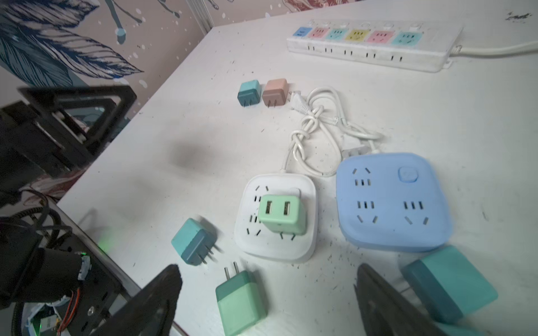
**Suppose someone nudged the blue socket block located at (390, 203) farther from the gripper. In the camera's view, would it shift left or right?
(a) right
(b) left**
a

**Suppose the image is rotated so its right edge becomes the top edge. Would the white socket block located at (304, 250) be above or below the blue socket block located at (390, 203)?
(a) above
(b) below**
b

